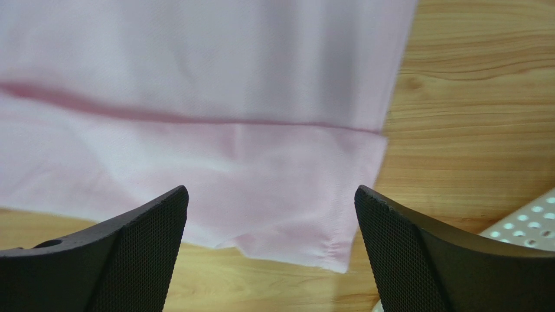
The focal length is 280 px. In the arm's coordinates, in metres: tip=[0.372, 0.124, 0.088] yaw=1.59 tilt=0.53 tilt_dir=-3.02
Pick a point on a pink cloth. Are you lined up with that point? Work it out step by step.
Pink cloth: at (218, 96)
Where the gripper would land: (279, 145)
Gap right in the image ≈ -0.043 m
Gap up in the image ≈ 0.037 m
Image right, in the arm's axes = (cos(yaw), sin(yaw)) = (cos(1.59), sin(1.59)) = (-0.019, 1.000)
Image up, in the arm's axes = (-sin(yaw), cos(yaw)) = (-1.000, -0.019)
Move = gap right × image right + gap up × image up = -0.043 × (-0.019, 1.000) + 0.037 × (-1.000, -0.019) = (-0.036, -0.044) m
Goal = tip + move = (0.372, 0.124) + (-0.036, -0.044) = (0.336, 0.080) m
Length of the move = √((-0.036)² + (-0.044)²) = 0.057 m
Lined up (within 0.02 m)? 0.057 ≥ 0.02, so no
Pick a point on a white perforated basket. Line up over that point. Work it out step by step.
White perforated basket: at (525, 229)
Where the gripper would land: (279, 145)
Gap right in the image ≈ 0.180 m
Gap up in the image ≈ -0.053 m
Image right, in the arm's axes = (cos(yaw), sin(yaw)) = (cos(1.59), sin(1.59)) = (-0.019, 1.000)
Image up, in the arm's axes = (-sin(yaw), cos(yaw)) = (-1.000, -0.019)
Move = gap right × image right + gap up × image up = 0.180 × (-0.019, 1.000) + (-0.053) × (-1.000, -0.019) = (0.050, 0.181) m
Goal = tip + move = (0.372, 0.124) + (0.050, 0.181) = (0.422, 0.305) m
Length of the move = √(0.050² + 0.181²) = 0.188 m
Already lined up (within 0.02 m)? 0.188 ≥ 0.02, so no
